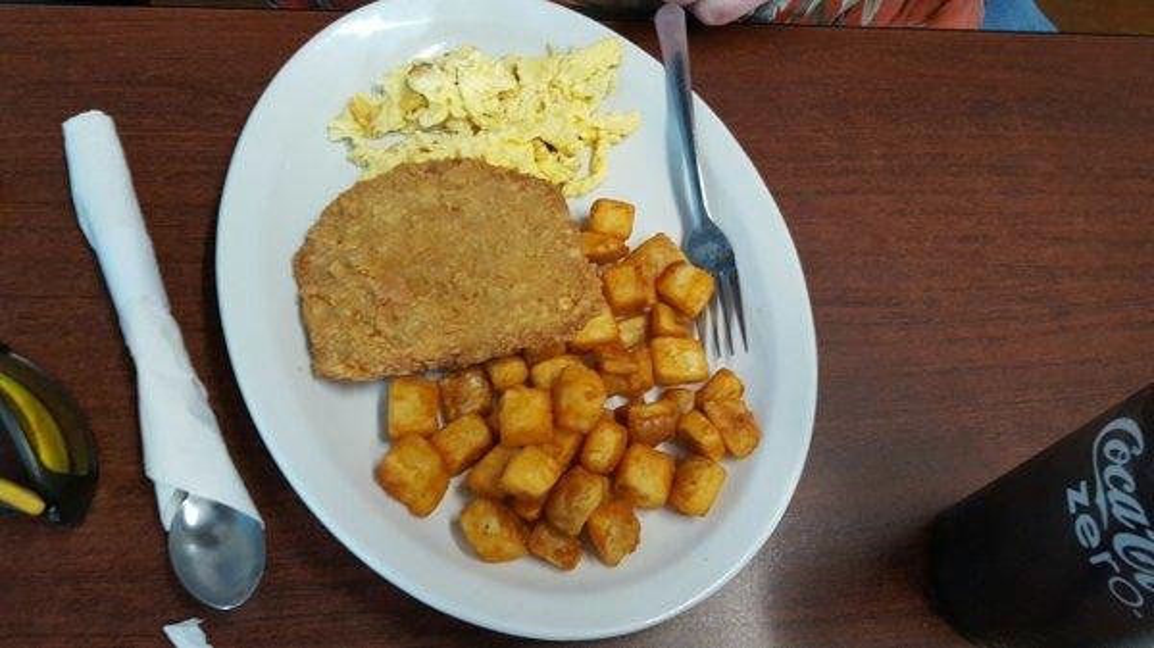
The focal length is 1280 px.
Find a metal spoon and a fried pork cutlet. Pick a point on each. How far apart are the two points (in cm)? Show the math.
Metal spoon: at (216, 552), depth ≈ 57.1 cm
Fried pork cutlet: at (439, 272), depth ≈ 64.7 cm
Difference in the image plane ≈ 15.7 cm
Depth difference = 64.7 - 57.1 = 7.6 cm
Total distance = sqrt(difference in the image plane^2 + depth difference^2) = sqrt(15.7^2 + 7.6^2) = 17.4 cm
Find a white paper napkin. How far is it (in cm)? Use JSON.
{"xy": [149, 327], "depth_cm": 59.9}
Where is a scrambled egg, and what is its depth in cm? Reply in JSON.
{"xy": [491, 116], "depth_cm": 71.6}
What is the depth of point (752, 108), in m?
0.756
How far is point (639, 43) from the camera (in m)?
0.759
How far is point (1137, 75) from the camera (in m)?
0.821
